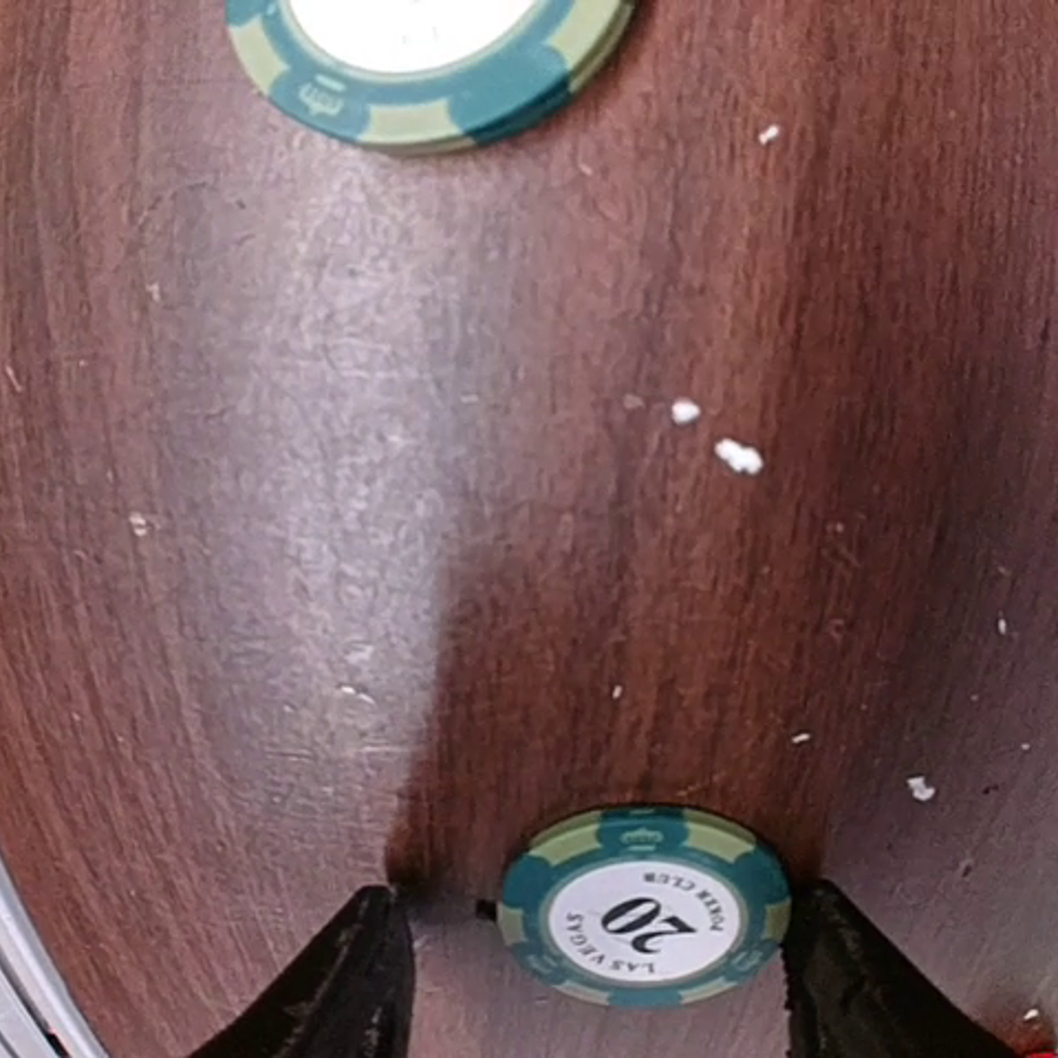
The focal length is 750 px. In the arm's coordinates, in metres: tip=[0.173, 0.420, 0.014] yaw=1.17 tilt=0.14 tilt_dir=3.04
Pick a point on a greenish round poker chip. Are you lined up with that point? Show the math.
Greenish round poker chip: pixel (629, 904)
Going straight down, the gripper lands at: (596, 924)
Offset right in the picture ≈ 0.004 m
Offset up in the picture ≈ 0.006 m
Picture right, in the arm's axes = (cos(yaw), sin(yaw)) = (cos(1.17), sin(1.17)) = (0.390, 0.921)
Picture up, in the arm's axes = (-sin(yaw), cos(yaw)) = (-0.921, 0.390)
Move = offset right × picture right + offset up × picture up = 0.004 × (0.390, 0.921) + 0.006 × (-0.921, 0.390) = (-0.004, 0.006) m
Goal = tip + move = (0.173, 0.420) + (-0.004, 0.006) = (0.169, 0.426) m
Length of the move = √((-0.004)² + 0.006²) = 0.007 m
Lined up (within 0.02 m)? 0.007 < 0.02, so yes
